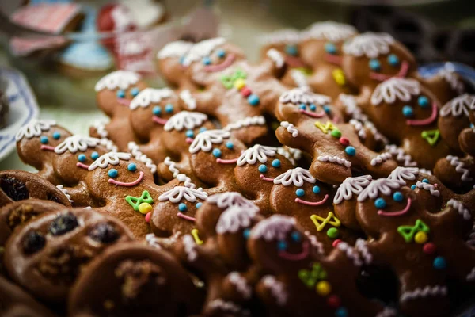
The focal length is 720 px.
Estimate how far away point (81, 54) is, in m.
0.548
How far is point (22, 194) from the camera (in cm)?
36.6
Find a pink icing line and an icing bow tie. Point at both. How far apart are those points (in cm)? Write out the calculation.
Pink icing line: pixel (386, 76), depth ≈ 45.6 cm
Icing bow tie: pixel (412, 231), depth ≈ 35.0 cm
Difference in the image plane ≈ 8.7 cm
Depth difference = 45.6 − 35.0 = 10.6 cm
Distance = √(difference in the image plane² + depth difference²) = √(8.7² + 10.6²) = 13.7 cm
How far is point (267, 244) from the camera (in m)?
0.320
